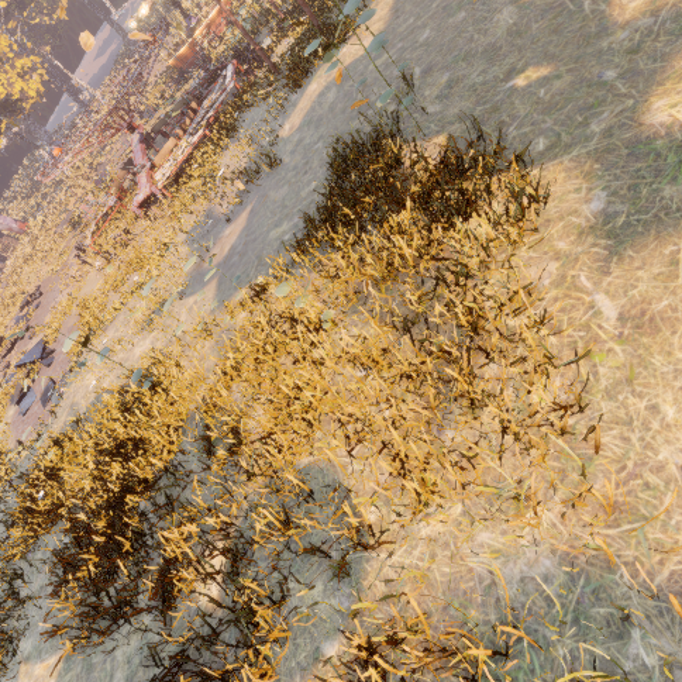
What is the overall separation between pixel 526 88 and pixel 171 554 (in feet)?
27.5

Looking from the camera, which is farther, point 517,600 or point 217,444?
point 217,444

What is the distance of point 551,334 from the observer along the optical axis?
4.48 metres

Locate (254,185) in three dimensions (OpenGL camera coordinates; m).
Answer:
(-2.56, 4.57, -12.95)

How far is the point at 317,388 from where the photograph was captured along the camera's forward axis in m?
5.90

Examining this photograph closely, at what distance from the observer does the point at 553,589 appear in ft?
12.0

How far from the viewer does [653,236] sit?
442cm

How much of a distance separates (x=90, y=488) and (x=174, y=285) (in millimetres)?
5882

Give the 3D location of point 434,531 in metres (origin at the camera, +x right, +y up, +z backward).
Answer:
(0.89, -1.82, -4.43)

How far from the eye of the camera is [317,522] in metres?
5.17

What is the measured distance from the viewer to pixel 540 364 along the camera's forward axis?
4.27m

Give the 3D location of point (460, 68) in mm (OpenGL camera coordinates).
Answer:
(2116, 4901, -8081)

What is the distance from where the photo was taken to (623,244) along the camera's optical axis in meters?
4.56

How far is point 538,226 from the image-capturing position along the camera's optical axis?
17.4ft

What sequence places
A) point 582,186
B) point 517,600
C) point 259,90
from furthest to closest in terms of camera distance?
point 259,90
point 582,186
point 517,600

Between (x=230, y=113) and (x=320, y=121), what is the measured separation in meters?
7.69

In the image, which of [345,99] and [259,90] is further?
[259,90]

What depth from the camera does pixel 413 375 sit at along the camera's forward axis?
199 inches

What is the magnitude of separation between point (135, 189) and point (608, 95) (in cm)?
2521

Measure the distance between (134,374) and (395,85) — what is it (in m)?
7.84

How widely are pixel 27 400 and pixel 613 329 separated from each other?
21.3 meters

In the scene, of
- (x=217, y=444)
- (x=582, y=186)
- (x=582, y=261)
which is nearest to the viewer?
(x=582, y=261)
